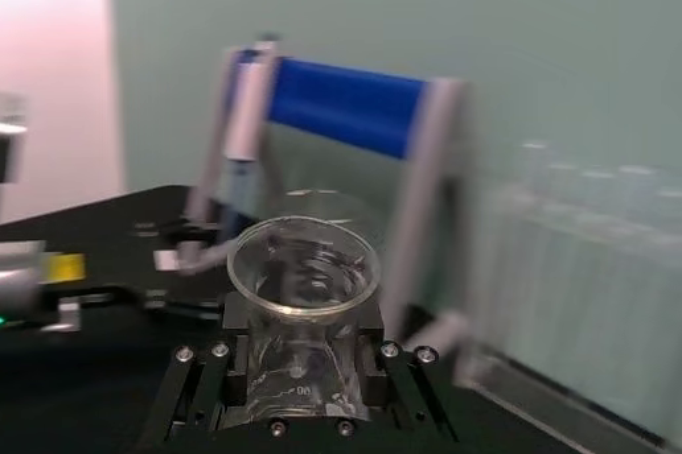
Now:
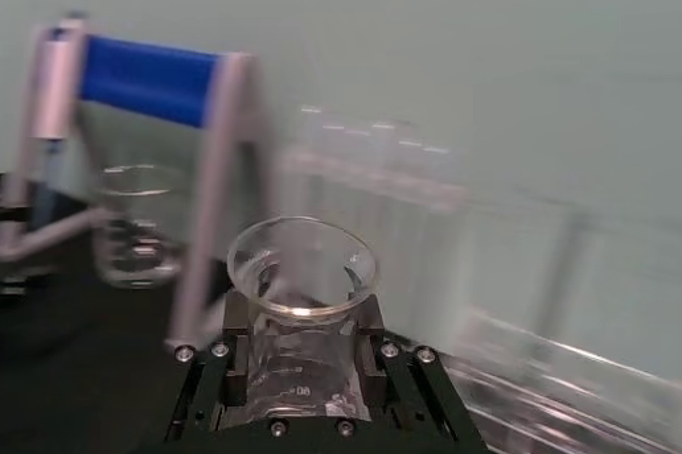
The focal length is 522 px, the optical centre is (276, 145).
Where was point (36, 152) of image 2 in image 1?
[221, 171]
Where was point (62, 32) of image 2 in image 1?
[255, 54]
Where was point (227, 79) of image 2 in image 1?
[436, 107]
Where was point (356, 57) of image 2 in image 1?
[590, 85]
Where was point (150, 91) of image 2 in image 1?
[345, 117]
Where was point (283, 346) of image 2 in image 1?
moved
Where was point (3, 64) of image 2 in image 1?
[186, 82]
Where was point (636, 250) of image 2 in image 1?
out of view
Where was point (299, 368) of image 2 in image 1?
moved
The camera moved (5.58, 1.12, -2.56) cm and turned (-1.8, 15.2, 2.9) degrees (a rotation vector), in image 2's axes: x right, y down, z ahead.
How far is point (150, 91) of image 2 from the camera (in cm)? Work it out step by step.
Match in image 1: (345, 117)
Lens distortion: small
With the camera's turn undone = (345, 117) rotated by (1.8, -15.2, -2.9) degrees = (204, 100)
Disparity in x = 204 - 150 = 54 px
Pixels from centre = 204 - 276 = -72 px
Depth = (focal length * move right - pixels from centre * move ahead) / disparity = (522 * 5.58 - (-72) * (-2.56)) / 54 = (2912.76 - 184.32) / 54 = 2728.44 / 54 = 50.5 cm
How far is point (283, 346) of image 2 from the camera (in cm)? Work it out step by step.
Match in image 1: it moved, so can't triangulate
Depth ≈ 14.5 cm
